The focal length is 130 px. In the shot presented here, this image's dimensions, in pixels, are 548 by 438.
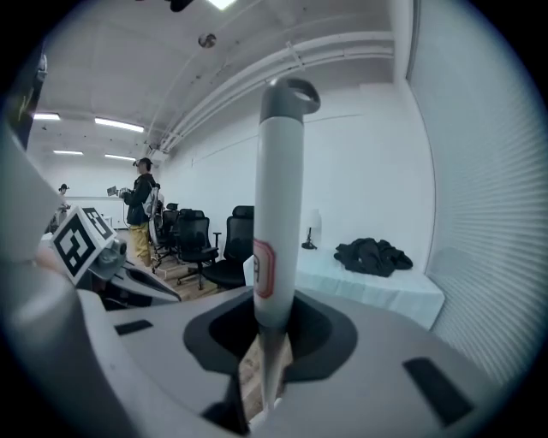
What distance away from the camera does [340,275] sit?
0.657m

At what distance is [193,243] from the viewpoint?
5.800 ft

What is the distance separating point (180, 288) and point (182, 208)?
177.0 centimetres

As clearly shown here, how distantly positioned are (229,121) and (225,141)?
1.212 feet

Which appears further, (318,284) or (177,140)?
(177,140)

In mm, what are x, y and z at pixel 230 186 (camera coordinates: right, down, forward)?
(-621, -489, 1705)

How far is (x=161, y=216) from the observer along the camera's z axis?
2216 millimetres

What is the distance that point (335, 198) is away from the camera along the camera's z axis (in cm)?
113.0

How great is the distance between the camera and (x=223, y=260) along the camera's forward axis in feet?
4.908

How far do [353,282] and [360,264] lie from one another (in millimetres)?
163

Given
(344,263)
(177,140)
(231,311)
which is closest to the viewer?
(231,311)

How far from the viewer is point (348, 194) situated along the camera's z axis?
106.1 centimetres

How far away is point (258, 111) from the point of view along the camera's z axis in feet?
4.751

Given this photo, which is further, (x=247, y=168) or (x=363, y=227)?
(x=247, y=168)

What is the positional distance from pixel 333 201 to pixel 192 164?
2696 mm

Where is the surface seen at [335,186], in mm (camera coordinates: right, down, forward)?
(558, -330, 1124)

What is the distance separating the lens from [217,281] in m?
1.112
